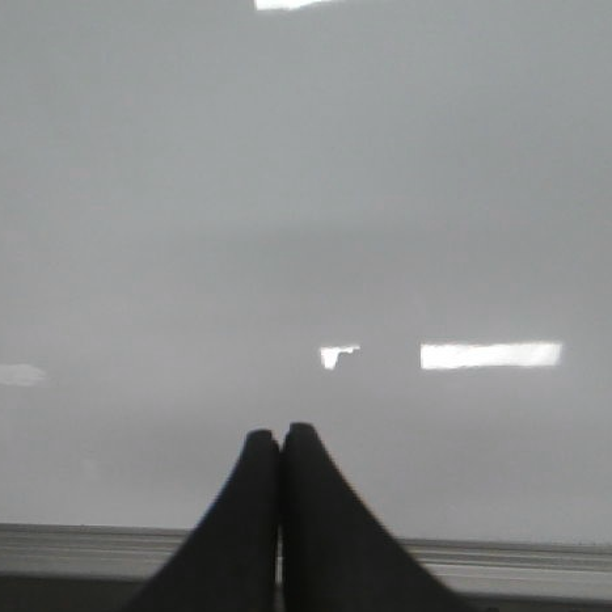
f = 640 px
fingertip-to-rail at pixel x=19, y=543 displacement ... 107 millimeters left / 114 millimeters down / 115 millimeters forward.
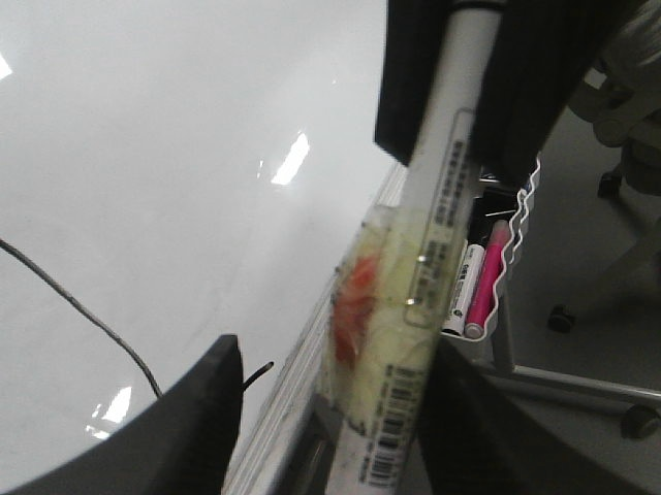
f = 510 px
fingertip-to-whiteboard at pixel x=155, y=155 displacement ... 85 millimeters left / 16 millimeters up / 154 millimeters forward.
